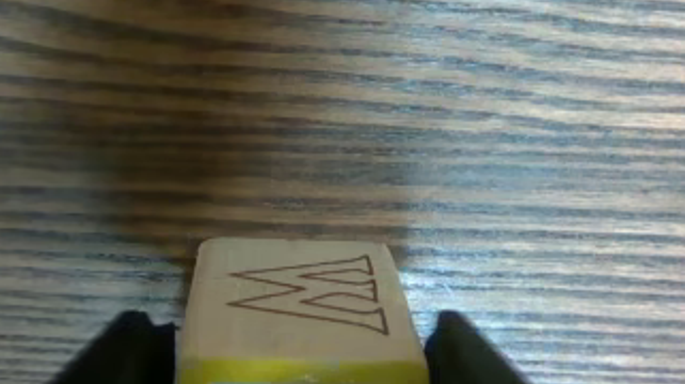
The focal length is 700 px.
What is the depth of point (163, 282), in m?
0.111
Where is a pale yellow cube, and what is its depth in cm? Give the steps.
Position in the image: (301, 368)
Edge pixels: (178, 363), (423, 363)
Size in pixels = 423 − 178 = 245 px
Physical size ≈ 2.8 cm
Distance from the camera = focal length × physical size / size in pixels = 700 × 2.8 / 245 = 8.0 cm
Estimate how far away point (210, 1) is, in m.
0.099
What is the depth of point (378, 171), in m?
0.106
